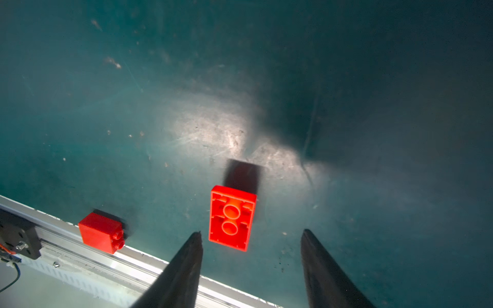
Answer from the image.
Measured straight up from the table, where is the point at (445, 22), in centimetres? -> 0.0 cm
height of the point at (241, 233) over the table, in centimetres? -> 2.0 cm
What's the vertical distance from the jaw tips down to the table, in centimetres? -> 4.9 cm
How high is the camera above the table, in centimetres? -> 11.5 cm
